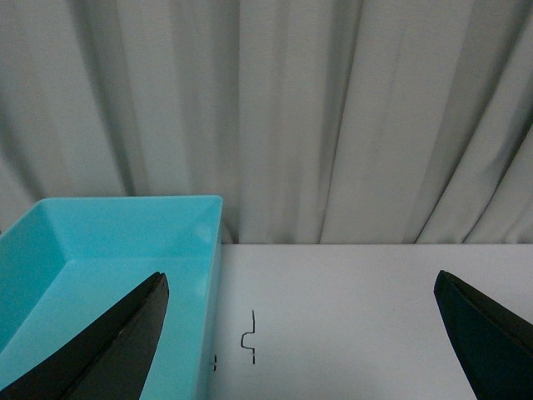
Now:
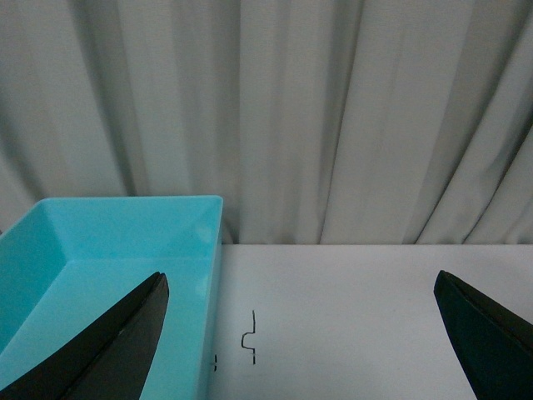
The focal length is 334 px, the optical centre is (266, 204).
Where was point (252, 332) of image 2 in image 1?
[252, 331]
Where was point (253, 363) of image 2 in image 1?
[253, 363]
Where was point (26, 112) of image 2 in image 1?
[25, 113]
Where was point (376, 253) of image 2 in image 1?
[376, 253]
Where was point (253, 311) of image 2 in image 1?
[253, 311]
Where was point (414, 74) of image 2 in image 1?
[413, 73]
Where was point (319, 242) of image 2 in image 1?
[319, 241]
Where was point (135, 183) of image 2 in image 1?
[134, 183]
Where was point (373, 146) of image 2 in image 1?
[373, 145]
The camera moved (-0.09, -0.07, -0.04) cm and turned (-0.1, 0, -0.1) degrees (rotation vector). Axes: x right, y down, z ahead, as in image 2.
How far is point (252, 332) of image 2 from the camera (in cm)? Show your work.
In image 1: (252, 331)
Lens distortion: small
Corrected for the turn = (252, 331) rotated by (0.1, 0, 0.1) degrees = (252, 330)
Parallax in y = 330 - 332 = -2 px, too small to triangulate
Depth by eye: about 39.0 cm
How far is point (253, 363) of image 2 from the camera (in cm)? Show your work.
In image 1: (253, 363)
Lens distortion: small
Corrected for the turn = (253, 363) rotated by (0.1, 0, 0.1) degrees = (253, 362)
Parallax in y = 362 - 363 = -1 px, too small to triangulate
Depth by eye: about 35.6 cm
